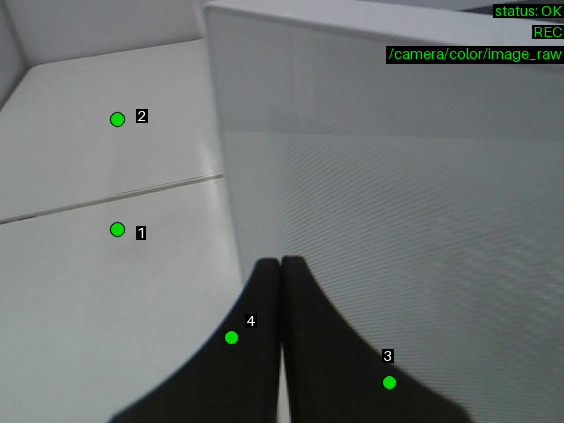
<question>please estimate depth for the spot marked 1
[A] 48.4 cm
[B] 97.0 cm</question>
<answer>A</answer>
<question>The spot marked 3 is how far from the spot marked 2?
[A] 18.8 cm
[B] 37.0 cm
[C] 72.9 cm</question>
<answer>C</answer>
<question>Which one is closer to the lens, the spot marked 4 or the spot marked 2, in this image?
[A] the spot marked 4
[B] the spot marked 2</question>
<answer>A</answer>
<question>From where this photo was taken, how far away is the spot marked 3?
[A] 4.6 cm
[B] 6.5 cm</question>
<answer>B</answer>
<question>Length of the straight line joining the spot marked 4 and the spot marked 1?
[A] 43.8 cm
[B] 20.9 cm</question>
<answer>A</answer>
